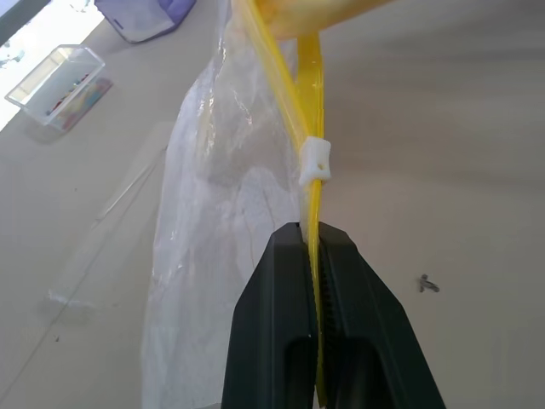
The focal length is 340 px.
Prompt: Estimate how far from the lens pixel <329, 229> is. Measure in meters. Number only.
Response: 0.080

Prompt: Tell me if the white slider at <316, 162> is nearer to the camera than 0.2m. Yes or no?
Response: Yes.

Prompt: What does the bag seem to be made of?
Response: It seems to be made of thin, see-through plastic.

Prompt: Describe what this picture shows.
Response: A dark gripper holds the yellow zip edge of a clear plastic bag with a white slider, above a pale surface with a small clear box and a purple and white object near the top left.

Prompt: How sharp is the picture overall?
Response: Somewhat soft and slightly blurry.

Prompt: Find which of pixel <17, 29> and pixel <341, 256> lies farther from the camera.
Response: pixel <17, 29>

